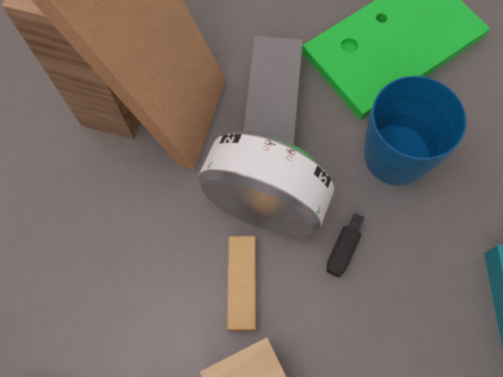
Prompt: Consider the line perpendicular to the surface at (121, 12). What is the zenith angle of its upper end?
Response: 74 deg

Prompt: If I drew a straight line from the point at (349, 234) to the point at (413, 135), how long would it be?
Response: 0.096 m

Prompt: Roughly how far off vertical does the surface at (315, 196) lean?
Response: 38 deg

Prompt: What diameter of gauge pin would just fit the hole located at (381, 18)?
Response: 0.009 m

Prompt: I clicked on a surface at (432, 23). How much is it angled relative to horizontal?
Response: 0 deg

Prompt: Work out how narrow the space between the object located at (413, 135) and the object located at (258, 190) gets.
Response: 0.038 m

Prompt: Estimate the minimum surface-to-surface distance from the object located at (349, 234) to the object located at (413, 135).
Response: 0.033 m

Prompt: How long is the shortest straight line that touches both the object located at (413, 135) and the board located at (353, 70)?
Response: 0.013 m

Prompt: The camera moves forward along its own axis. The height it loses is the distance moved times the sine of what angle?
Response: 70 deg

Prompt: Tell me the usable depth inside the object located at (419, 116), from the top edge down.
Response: 0.059 m

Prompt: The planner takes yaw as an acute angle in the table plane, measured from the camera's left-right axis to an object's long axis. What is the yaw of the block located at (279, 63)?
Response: 84 deg

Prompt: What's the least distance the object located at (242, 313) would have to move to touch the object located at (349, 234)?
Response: 0.048 m

